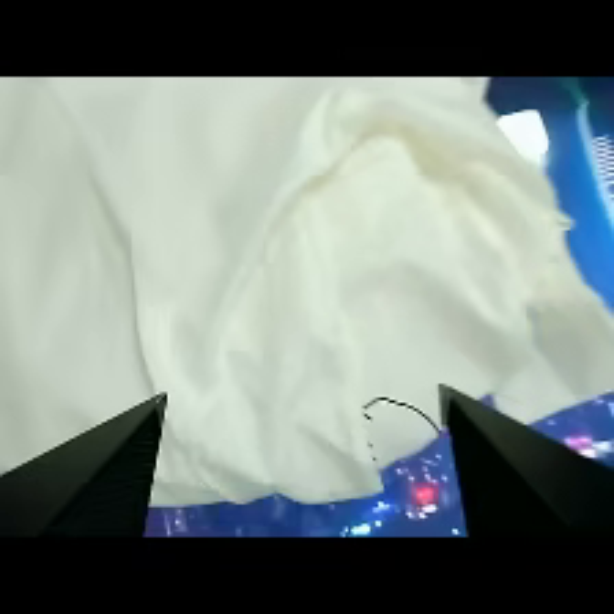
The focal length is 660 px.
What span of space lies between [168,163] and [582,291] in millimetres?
243

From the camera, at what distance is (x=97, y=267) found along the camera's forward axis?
14.31 inches

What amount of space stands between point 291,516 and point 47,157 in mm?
243

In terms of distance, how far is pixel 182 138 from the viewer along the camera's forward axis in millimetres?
362

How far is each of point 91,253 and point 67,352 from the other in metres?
0.056

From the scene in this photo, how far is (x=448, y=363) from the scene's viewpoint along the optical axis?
0.348 m

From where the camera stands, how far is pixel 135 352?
0.347 meters

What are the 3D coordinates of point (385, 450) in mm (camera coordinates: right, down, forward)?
(51, 69, 342)

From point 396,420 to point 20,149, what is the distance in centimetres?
26.1

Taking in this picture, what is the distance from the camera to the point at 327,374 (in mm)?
319

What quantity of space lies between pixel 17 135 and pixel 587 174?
33.4 centimetres

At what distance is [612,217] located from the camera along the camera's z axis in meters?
0.380

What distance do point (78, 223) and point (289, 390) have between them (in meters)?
0.157

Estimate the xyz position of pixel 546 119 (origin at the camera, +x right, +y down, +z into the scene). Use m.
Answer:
(0.156, -0.119, 0.394)

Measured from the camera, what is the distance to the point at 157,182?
1.176ft

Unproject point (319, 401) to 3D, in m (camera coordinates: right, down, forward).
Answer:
(0.016, 0.040, 0.316)

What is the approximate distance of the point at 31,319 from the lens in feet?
1.192

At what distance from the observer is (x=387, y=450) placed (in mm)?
342
